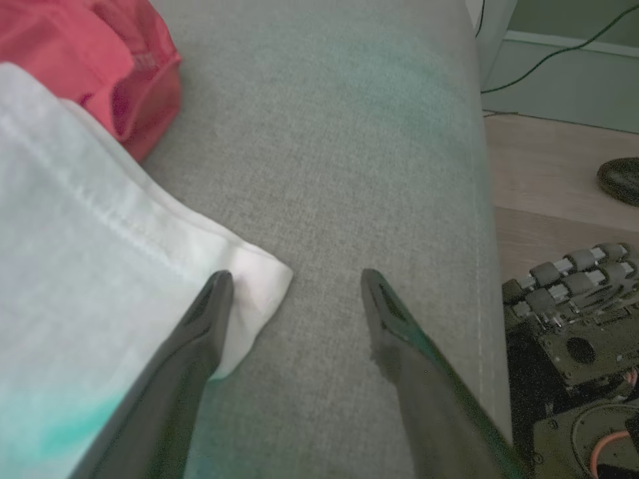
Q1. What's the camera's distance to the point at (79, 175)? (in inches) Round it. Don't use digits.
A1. Four inches.

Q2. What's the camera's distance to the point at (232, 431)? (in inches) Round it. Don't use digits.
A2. Three inches.

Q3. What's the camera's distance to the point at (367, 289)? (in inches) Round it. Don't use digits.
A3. Four inches.

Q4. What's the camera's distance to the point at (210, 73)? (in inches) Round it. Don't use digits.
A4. Seven inches.

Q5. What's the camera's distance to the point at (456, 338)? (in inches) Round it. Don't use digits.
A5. Four inches.

